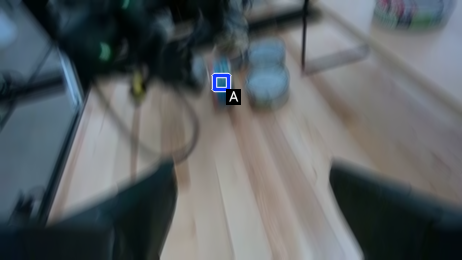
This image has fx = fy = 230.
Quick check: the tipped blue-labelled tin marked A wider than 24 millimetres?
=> yes
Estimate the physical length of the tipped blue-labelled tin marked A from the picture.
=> It's 84 millimetres long.
